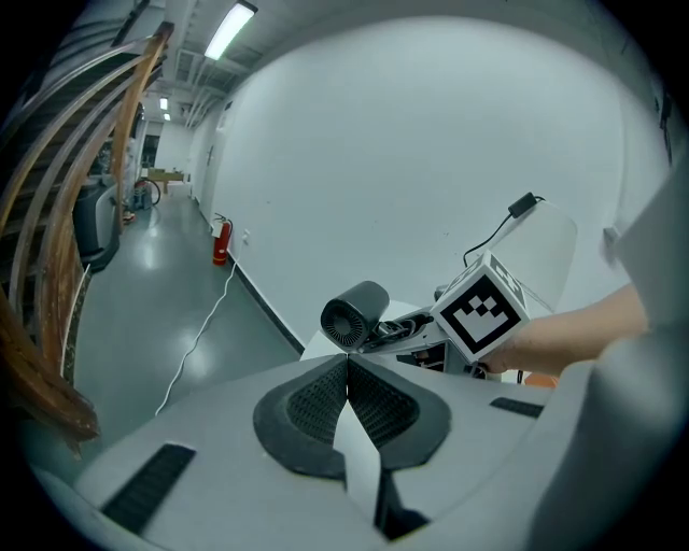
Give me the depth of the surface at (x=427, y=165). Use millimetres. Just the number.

445

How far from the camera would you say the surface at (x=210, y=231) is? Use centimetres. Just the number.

176.0

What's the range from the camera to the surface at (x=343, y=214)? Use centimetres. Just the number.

65.2

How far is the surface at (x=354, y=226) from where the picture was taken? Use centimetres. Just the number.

63.2

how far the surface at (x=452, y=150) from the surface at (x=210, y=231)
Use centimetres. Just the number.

255.2

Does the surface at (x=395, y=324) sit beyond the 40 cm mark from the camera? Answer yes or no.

No.

